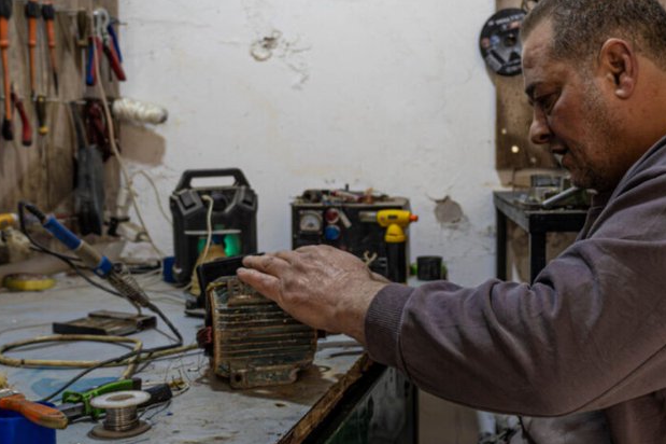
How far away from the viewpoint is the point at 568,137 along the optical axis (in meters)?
1.10

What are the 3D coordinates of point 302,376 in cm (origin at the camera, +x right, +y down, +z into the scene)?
(-4, 24, 128)

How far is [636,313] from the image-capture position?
806 mm

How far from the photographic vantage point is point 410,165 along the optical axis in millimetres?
2498

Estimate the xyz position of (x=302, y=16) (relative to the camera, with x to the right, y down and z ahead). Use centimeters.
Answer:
(-9, -63, 253)

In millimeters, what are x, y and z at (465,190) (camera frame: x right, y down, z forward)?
(403, -96, 2472)

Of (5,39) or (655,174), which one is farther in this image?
(5,39)

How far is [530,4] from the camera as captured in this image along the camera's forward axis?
2374mm

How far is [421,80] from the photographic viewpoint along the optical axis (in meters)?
2.47

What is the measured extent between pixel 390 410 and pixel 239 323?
0.59m

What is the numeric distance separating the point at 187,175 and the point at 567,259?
1.46 metres

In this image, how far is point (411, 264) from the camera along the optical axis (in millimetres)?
2362

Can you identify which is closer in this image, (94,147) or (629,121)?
(629,121)

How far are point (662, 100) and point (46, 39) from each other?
1.73m

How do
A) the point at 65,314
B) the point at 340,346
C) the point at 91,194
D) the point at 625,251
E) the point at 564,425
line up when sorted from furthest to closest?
the point at 91,194, the point at 65,314, the point at 340,346, the point at 564,425, the point at 625,251

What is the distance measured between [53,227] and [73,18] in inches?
39.9

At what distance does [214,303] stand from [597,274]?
0.62m

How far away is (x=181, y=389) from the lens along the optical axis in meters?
1.25

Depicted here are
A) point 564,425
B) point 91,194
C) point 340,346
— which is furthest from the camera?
point 91,194

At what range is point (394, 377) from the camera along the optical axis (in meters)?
1.73

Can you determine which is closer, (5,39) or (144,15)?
(5,39)

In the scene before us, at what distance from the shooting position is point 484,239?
2478 mm

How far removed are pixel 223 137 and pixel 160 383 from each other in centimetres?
142
